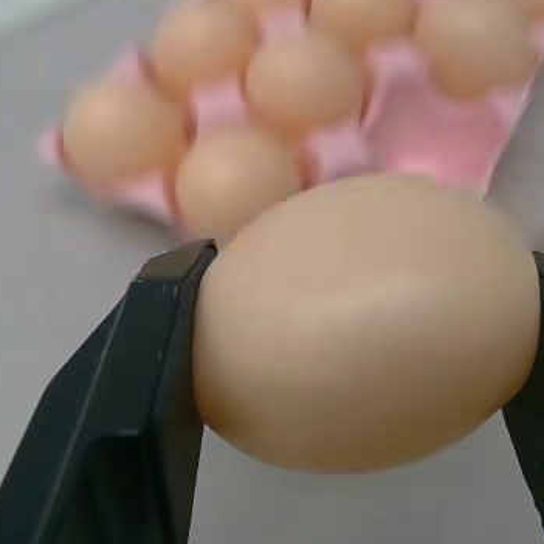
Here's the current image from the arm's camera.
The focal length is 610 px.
Input: Please report the distance between the lens and the egg located at (368, 320). Use a full sentence.
Output: The camera's distance to the egg located at (368, 320) comes out to 2.8 inches.
Input: How wide is the egg located at (368, 320) from the gripper's point of view? Tell me briefly.
Output: In reality, the egg located at (368, 320) is 1.7 inches wide.
